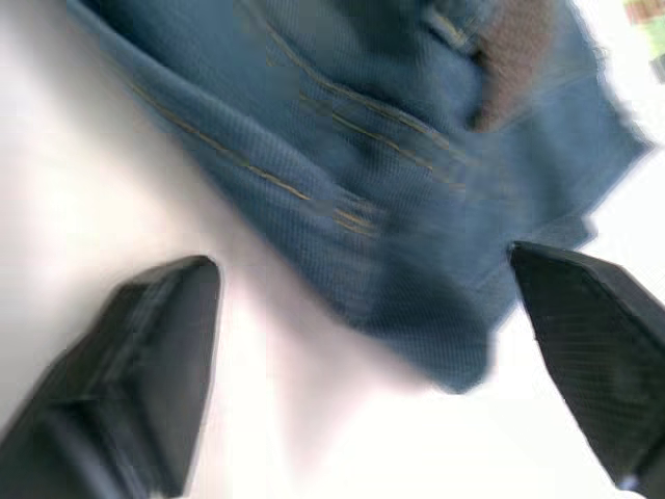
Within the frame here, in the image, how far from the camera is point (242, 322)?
100 millimetres

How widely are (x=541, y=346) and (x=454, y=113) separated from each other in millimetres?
66

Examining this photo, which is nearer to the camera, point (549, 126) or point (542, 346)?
point (542, 346)

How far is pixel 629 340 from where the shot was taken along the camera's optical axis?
0.207 ft

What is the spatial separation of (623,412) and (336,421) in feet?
0.23

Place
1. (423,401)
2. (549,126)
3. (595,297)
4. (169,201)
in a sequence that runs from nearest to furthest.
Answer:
(595,297), (169,201), (423,401), (549,126)

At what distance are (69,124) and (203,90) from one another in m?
0.03

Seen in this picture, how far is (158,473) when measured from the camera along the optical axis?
0.06 m

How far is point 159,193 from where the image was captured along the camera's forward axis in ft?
0.31

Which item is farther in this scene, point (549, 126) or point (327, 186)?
point (549, 126)

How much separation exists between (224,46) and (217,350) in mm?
72

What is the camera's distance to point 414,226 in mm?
115

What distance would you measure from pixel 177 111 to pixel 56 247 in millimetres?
37

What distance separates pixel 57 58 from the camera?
0.287ft

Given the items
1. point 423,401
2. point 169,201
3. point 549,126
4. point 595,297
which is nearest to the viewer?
point 595,297

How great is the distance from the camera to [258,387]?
100 mm

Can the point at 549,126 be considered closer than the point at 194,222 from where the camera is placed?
No

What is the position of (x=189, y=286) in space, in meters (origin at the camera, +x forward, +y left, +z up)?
(0.077, 0.027, -0.008)

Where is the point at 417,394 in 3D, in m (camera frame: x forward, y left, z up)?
(0.128, -0.027, -0.047)

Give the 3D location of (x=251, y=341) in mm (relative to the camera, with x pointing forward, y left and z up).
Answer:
(101, 20, -24)

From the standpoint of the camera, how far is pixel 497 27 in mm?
113

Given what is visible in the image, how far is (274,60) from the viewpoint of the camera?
4.21 inches
